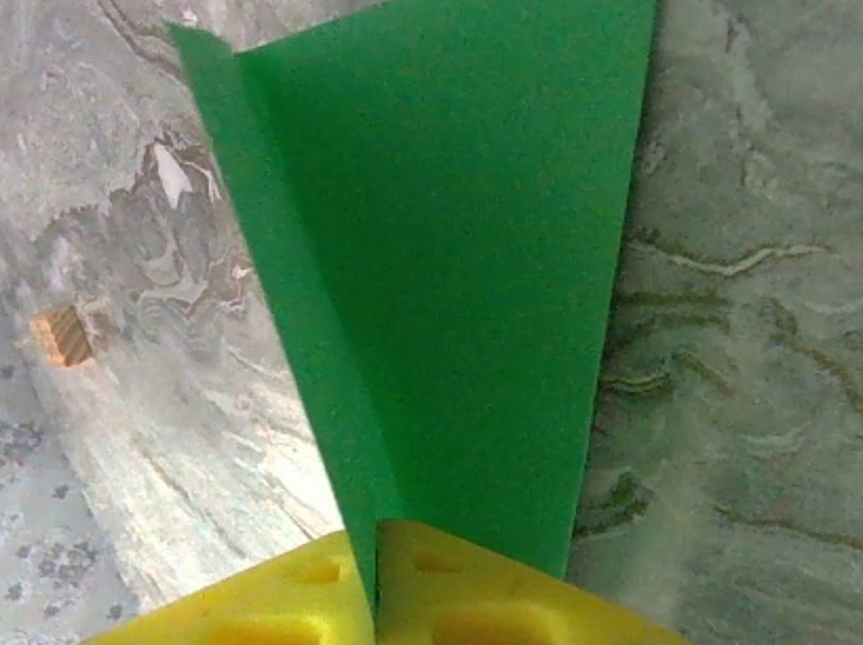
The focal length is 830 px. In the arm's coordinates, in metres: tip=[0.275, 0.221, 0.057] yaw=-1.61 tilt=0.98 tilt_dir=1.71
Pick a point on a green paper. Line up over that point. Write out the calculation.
Green paper: at (423, 150)
Going straight down, the gripper lands at: (628, 412)
Gap right in the picture ~ -0.032 m
Gap up in the picture ~ 0.030 m
Picture right, in the arm's axes = (cos(yaw), sin(yaw)) = (cos(-1.61), sin(-1.61)) = (-0.039, -0.999)
Picture up, in the arm's axes = (-sin(yaw), cos(yaw)) = (0.999, -0.039)
Move = gap right * picture right + gap up * picture up = -0.032 * (-0.039, -0.999) + 0.030 * (0.999, -0.039) = (0.031, 0.031) m
Goal = tip + move = (0.275, 0.221) + (0.031, 0.031) = (0.306, 0.252) m
Length of the move = sqrt(0.031**2 + 0.031**2) = 0.044 m
Lined up already (within 0.02 m)? 0.044 >= 0.02, so no
